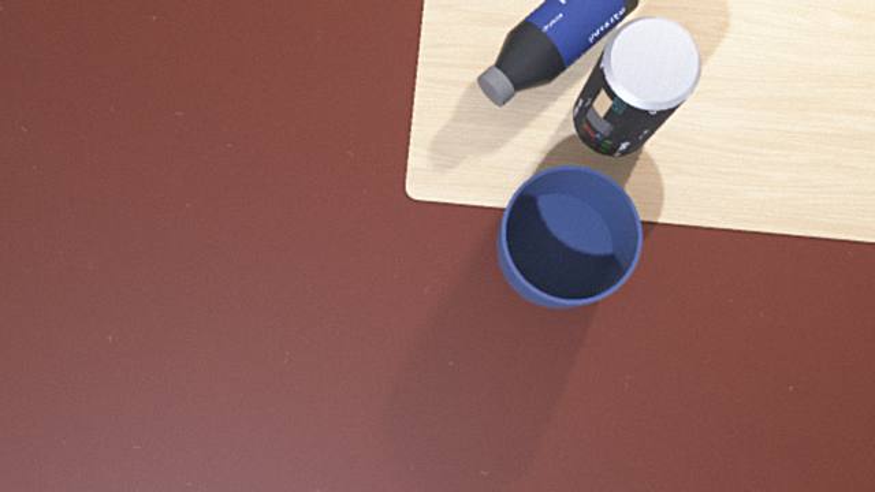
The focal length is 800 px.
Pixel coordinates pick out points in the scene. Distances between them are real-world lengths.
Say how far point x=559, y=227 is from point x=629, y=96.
Approximately 13.7 cm.

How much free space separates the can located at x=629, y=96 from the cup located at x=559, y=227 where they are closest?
Approximately 3.5 cm.

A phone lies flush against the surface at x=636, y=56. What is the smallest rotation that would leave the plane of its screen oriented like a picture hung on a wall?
Approximately 90 degrees.

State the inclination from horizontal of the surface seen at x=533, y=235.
Approximately 0 degrees.

